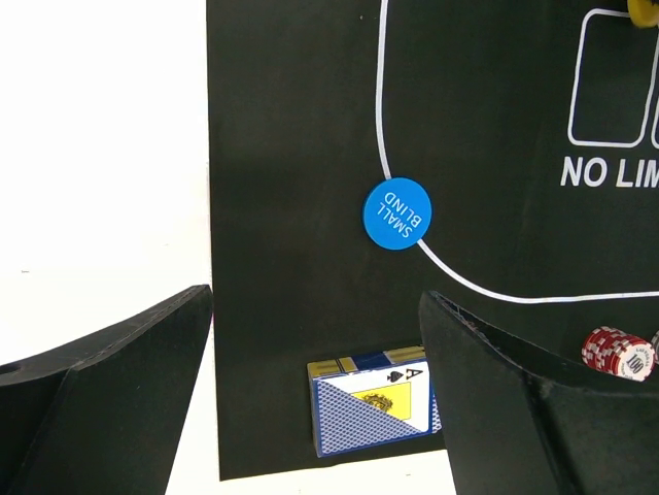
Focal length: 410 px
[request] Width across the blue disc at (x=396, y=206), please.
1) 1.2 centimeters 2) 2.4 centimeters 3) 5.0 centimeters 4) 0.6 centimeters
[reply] 3)
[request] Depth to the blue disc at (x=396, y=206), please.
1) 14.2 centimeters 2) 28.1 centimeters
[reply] 2)
